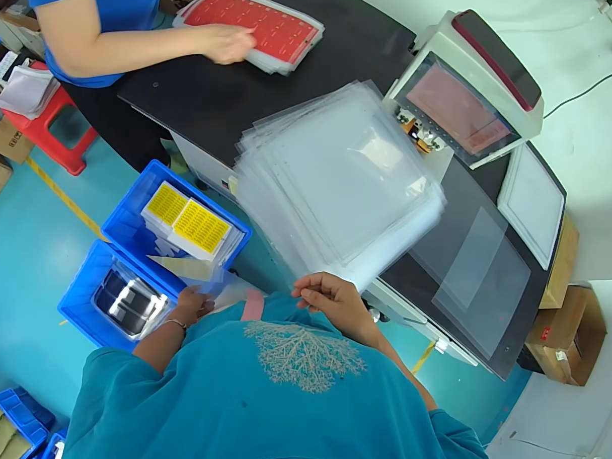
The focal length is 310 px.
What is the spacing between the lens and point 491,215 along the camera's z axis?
74.7 centimetres

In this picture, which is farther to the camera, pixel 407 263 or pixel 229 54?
pixel 407 263

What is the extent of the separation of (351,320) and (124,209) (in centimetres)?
104.2

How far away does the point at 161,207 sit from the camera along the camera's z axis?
3.909ft

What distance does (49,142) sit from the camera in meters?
0.97

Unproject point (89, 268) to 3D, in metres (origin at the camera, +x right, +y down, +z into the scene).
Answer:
(-0.840, 0.149, 0.997)

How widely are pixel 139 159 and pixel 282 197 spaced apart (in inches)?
31.71

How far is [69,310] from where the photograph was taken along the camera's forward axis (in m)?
0.94

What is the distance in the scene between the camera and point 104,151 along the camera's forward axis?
1287 mm

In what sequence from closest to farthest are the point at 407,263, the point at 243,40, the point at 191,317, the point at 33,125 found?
the point at 243,40 → the point at 191,317 → the point at 407,263 → the point at 33,125

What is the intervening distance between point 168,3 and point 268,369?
1.94 m

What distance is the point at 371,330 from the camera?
16.14 inches

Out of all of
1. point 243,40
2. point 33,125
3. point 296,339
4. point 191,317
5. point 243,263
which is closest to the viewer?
point 296,339

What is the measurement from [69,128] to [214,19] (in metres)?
1.24

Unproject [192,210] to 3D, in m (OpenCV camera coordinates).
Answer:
(-0.434, -0.076, 1.143)

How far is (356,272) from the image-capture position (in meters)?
0.55

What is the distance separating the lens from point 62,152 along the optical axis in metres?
1.07

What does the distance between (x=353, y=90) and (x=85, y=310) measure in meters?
1.28

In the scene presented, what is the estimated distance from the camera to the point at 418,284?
66.2 cm

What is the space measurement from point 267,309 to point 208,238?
71.0cm

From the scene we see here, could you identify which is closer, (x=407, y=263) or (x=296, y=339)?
(x=296, y=339)

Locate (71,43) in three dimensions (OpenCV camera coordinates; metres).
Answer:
(-0.337, -0.300, 0.310)
